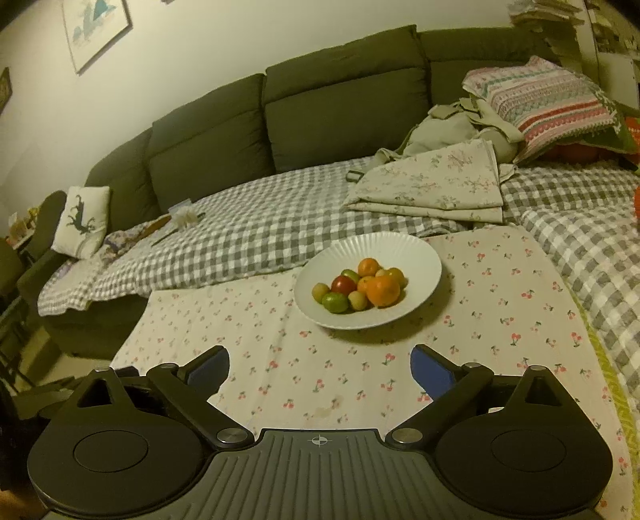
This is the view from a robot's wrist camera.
Prompt: In the actual world, the striped woven cushion @ x=543, y=100 is how far from the plate @ x=420, y=256? Roughly is fine. Spell it out.
Response: Forty-nine centimetres.

Prompt: closest to cam between the plate @ x=420, y=256 and pixel x=93, y=355?
Response: The plate @ x=420, y=256.

Prompt: Camera distance of the striped woven cushion @ x=543, y=100? Roughly is fine. Spell it out.
Response: Forty-two centimetres.

Prompt: State how much farther from the camera pixel x=143, y=199 is than pixel x=424, y=103. Roughly is fine. Spell it out.
Response: Thirty-six centimetres.

Prompt: Could you estimate how far pixel x=269, y=233 is from the camera? Roughly is fine. Spell it out.
Response: Fifty-nine centimetres.

Prompt: Measure how far pixel x=269, y=233 and pixel x=336, y=24 are from each other. Roughly is fine. Spell it out.
Response: Ninety-seven centimetres.

Prompt: So how far away from us is pixel x=270, y=55 in this picture? Roughly is fine. Spell it out.
Response: Ninety-seven centimetres.

